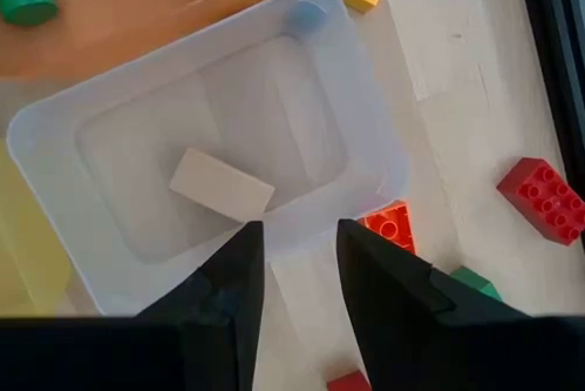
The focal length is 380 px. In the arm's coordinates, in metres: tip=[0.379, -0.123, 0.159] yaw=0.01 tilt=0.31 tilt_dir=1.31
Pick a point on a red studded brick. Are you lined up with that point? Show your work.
Red studded brick: pixel (546, 199)
Going straight down, the gripper lands at: (260, 197)
Error right in the picture ≈ 0.212 m
Error up in the picture ≈ -0.006 m
Picture right, in the arm's axes = (cos(yaw), sin(yaw)) = (cos(0.01), sin(0.01)) = (1.000, 0.010)
Picture up, in the arm's axes = (-sin(yaw), cos(yaw)) = (-0.010, 1.000)
Move = error right × picture right + error up × picture up = 0.212 × (1.000, 0.010) + (-0.006) × (-0.010, 1.000) = (0.212, -0.004) m
Target = tip + move = (0.379, -0.123) + (0.212, -0.004) = (0.591, -0.127) m
Distance to move = √(0.212² + (-0.004)²) = 0.212 m
Lined up (within 0.02 m)? 0.212 ≥ 0.02, so no
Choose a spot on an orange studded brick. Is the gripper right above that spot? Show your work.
Orange studded brick: pixel (390, 223)
Going straight down, the gripper lands at: (260, 197)
Error right in the picture ≈ 0.092 m
Error up in the picture ≈ -0.021 m
Picture right, in the arm's axes = (cos(yaw), sin(yaw)) = (cos(0.01), sin(0.01)) = (1.000, 0.010)
Picture up, in the arm's axes = (-sin(yaw), cos(yaw)) = (-0.010, 1.000)
Move = error right × picture right + error up × picture up = 0.092 × (1.000, 0.010) + (-0.021) × (-0.010, 1.000) = (0.092, -0.020) m
Target = tip + move = (0.379, -0.123) + (0.092, -0.020) = (0.471, -0.143) m
Distance to move = √(0.092² + (-0.020)²) = 0.094 m
Lined up (within 0.02 m)? 0.094 ≥ 0.02, so no
